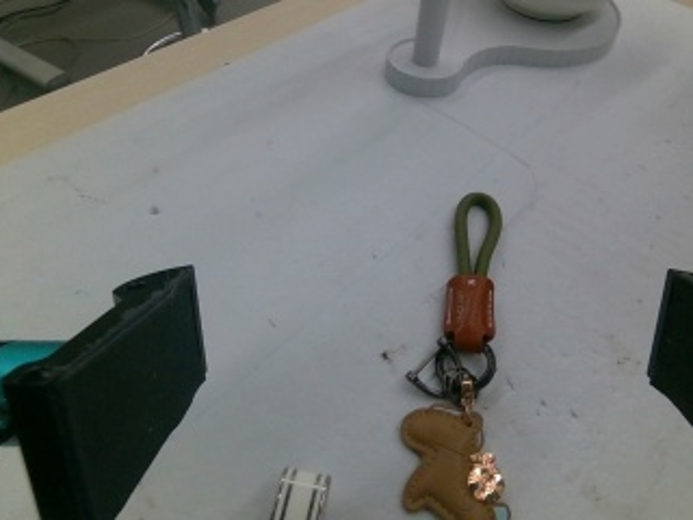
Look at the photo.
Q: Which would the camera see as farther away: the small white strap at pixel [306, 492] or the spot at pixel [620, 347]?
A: The spot at pixel [620, 347].
